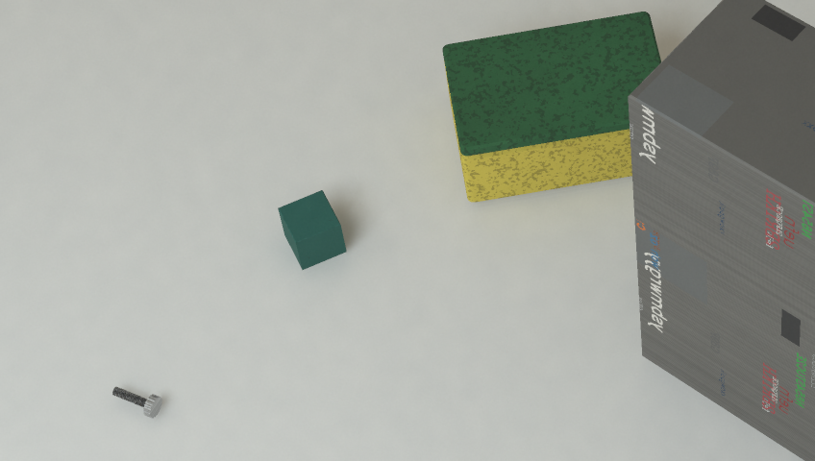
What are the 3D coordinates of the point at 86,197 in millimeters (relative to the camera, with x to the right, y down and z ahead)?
(-144, -15, 1112)

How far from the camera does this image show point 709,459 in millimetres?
1000

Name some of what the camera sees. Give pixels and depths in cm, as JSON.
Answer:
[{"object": "sponge", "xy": [548, 104], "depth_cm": 106.3}, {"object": "block", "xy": [312, 230], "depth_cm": 106.2}]

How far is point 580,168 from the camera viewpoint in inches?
42.32

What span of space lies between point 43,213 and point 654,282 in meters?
0.29

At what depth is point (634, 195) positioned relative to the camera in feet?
3.08

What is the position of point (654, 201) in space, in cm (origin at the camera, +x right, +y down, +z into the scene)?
(9.3, -1.1, 93.2)

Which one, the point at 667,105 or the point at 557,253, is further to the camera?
the point at 557,253

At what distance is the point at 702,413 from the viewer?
1013 millimetres

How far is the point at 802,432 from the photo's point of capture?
97.9 cm

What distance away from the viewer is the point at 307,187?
1102 mm

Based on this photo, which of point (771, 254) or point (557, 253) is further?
point (557, 253)

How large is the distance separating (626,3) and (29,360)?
0.32m

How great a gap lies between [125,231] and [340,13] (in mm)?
151

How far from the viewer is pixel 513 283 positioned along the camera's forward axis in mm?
1060

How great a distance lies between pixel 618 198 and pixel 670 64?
190 mm

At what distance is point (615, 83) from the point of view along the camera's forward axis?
1066mm
